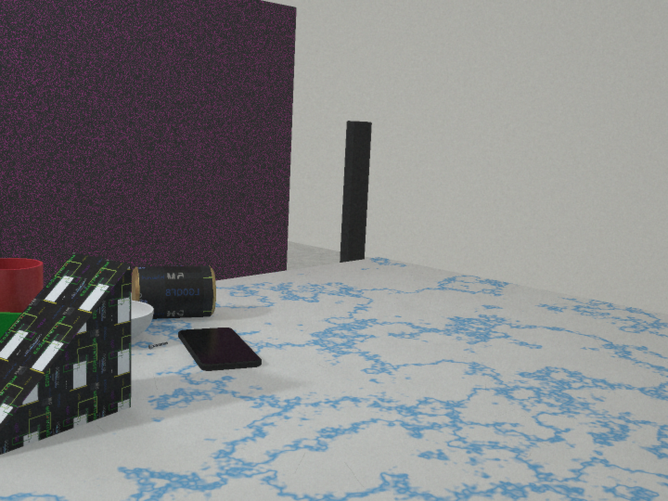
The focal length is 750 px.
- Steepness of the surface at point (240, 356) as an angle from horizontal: 0 degrees
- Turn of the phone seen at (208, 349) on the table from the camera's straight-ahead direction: 23 degrees
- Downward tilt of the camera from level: 9 degrees
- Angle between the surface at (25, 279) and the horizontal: 90 degrees
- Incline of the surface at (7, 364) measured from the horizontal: 41 degrees
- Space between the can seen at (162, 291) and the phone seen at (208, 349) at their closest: 2.3 in
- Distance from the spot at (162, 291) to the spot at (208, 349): 6.3 in
